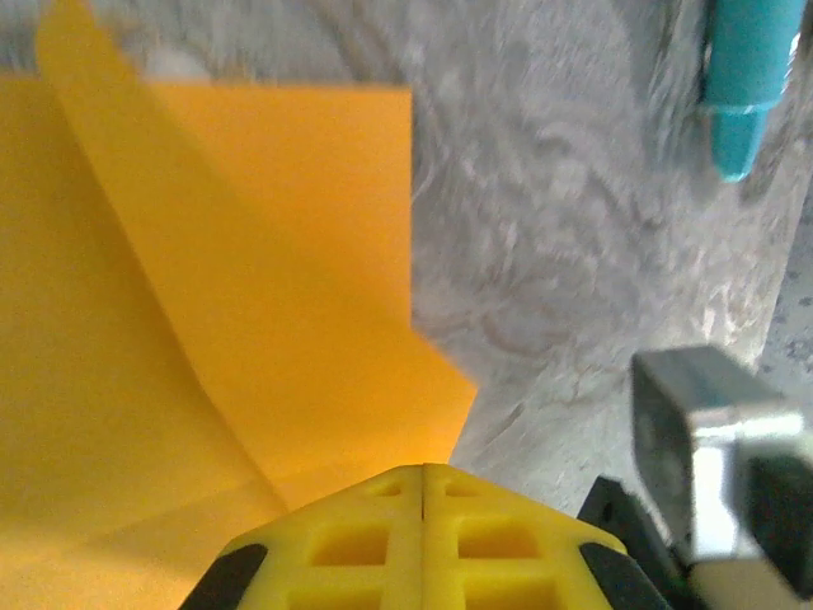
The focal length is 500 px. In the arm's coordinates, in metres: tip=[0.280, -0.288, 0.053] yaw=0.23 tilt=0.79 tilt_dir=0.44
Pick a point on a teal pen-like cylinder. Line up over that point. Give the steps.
Teal pen-like cylinder: pixel (751, 76)
Spot straight below the gripper: (306, 418)
Offset right in the image: about 0.219 m
Offset up in the image: about 0.092 m
Image right, in the arm's axes = (cos(yaw), sin(yaw)) = (cos(0.23), sin(0.23)) = (0.974, 0.228)
Image up, in the arm's axes = (-sin(yaw), cos(yaw)) = (-0.228, 0.974)
Move = offset right * image right + offset up * image up = 0.219 * (0.974, 0.228) + 0.092 * (-0.228, 0.974) = (0.192, 0.140) m
Target = tip + move = (0.280, -0.288) + (0.192, 0.140) = (0.472, -0.148) m
Distance to move = sqrt(0.192^2 + 0.140^2) = 0.238 m
Lined up to begin with (within 0.02 m)? 0.238 >= 0.02, so no
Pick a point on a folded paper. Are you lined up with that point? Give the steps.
Folded paper: pixel (254, 318)
Spot straight below the gripper: (306, 418)
Offset right in the image: about -0.011 m
Offset up in the image: about 0.028 m
Image right, in the arm's axes = (cos(yaw), sin(yaw)) = (cos(0.23), sin(0.23)) = (0.974, 0.228)
Image up, in the arm's axes = (-sin(yaw), cos(yaw)) = (-0.228, 0.974)
Move = offset right * image right + offset up * image up = -0.011 * (0.974, 0.228) + 0.028 * (-0.228, 0.974) = (-0.017, 0.025) m
Target = tip + move = (0.280, -0.288) + (-0.017, 0.025) = (0.263, -0.263) m
Distance to move = sqrt((-0.017)^2 + 0.025^2) = 0.030 m
Lined up (within 0.02 m)? 0.030 >= 0.02, so no
